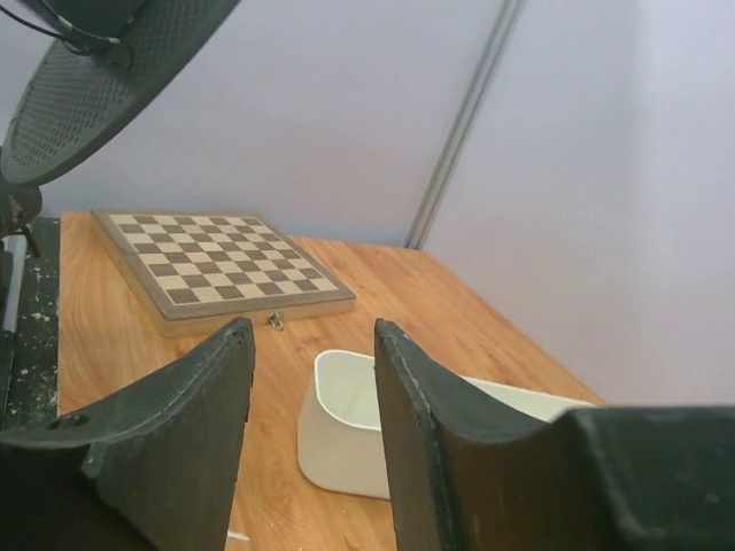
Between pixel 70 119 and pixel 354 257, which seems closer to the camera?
pixel 70 119

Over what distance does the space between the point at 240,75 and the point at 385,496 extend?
647 millimetres

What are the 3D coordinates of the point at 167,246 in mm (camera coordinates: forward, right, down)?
(650, -272, -40)

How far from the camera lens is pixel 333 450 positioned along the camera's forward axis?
394 millimetres

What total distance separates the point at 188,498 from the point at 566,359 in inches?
31.62

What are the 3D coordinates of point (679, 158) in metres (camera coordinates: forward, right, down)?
(0.684, 0.417, -0.156)

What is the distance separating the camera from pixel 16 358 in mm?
443

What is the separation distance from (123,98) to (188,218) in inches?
25.64

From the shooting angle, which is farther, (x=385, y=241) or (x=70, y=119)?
(x=385, y=241)

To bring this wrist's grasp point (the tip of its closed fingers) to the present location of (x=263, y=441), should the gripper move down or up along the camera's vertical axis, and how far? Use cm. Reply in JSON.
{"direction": "down", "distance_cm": 13.4}

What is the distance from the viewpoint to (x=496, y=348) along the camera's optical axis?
781 mm

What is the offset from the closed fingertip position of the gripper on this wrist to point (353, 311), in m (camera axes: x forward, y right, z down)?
(0.573, -0.006, 0.036)

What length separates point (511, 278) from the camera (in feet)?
2.95

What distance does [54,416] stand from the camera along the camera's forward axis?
395 millimetres

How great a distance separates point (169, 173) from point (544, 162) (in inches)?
24.82

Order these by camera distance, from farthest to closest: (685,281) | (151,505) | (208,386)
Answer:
(685,281)
(208,386)
(151,505)

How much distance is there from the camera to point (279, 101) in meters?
0.81

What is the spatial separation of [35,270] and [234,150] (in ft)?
1.22

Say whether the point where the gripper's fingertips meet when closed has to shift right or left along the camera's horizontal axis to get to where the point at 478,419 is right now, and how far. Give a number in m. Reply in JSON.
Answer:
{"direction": "right", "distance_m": 0.033}

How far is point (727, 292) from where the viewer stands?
0.63 metres

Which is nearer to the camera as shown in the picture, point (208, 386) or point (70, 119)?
point (208, 386)

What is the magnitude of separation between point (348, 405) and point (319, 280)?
0.26 m

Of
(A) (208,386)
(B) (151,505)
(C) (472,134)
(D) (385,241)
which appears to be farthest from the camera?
(D) (385,241)

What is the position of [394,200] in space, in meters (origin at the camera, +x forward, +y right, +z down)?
(1.032, 0.055, -0.157)

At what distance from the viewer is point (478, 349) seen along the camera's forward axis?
753 mm

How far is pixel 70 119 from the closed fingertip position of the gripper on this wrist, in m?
0.11

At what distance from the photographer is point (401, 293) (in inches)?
33.25
